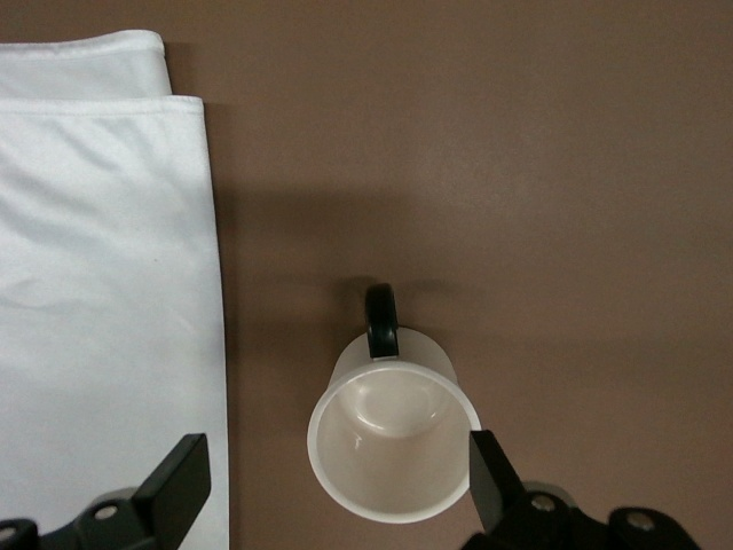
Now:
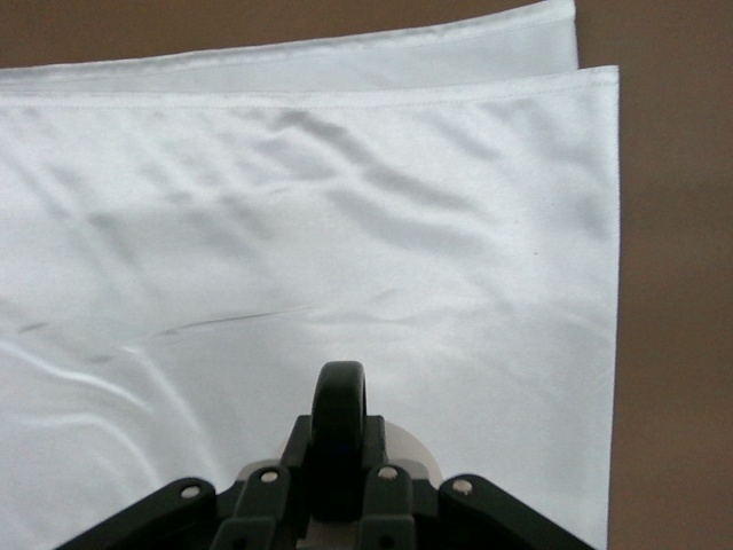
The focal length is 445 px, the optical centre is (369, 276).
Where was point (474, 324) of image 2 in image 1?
[104, 318]
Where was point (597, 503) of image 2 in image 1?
[223, 496]
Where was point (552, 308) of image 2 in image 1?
[170, 311]
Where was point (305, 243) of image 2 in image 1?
out of view
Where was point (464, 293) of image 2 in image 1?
[93, 289]
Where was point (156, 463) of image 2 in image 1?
out of view
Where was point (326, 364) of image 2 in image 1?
out of view
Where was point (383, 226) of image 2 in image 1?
[19, 221]
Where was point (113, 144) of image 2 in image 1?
out of view
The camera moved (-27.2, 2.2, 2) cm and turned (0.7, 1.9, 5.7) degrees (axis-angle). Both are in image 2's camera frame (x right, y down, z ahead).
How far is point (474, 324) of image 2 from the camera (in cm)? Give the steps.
Same point in image 1: (104, 318)
Lens distortion: small
Without the rotation = (104, 318) rotated by (-0.7, -1.9, -5.7) degrees = (89, 352)
Shift in x = 89 - 474 = -385 px
Pixels from centre = 89 - 369 = -280 px
Depth = (focal length * move right - pixels from centre * move ahead) / shift = (445 * (-27.2) - (-280) * 2) / (-385) = (-12104 - (-560)) / (-385) = -11544 / (-385) = 30.0 cm
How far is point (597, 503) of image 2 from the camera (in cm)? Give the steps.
Same point in image 1: (223, 496)
Lens distortion: small
Without the rotation = (223, 496) rotated by (-0.7, -1.9, -5.7) degrees = (229, 520)
Shift in x = 229 - 597 = -368 px
Pixels from centre = 229 - 369 = -140 px
Depth = (focal length * move right - pixels from centre * move ahead) / shift = (445 * (-27.2) - (-140) * 2) / (-368) = (-12104 - (-280)) / (-368) = -11824 / (-368) = 32.1 cm
